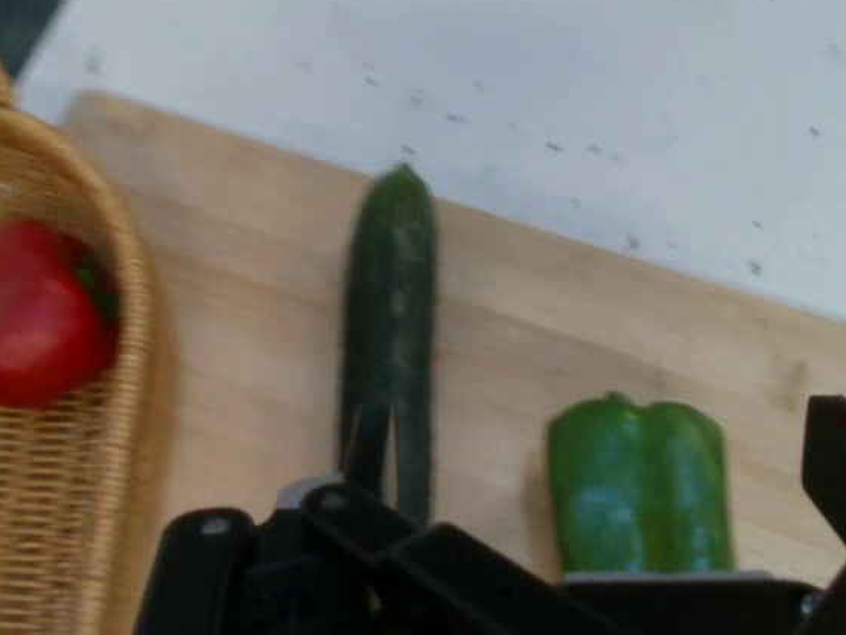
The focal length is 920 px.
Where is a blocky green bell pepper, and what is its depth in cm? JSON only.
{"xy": [642, 483], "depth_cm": 33.0}
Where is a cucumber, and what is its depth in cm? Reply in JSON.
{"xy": [388, 315], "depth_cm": 37.4}
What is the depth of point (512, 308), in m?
0.419
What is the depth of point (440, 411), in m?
0.402
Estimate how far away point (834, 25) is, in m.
0.469
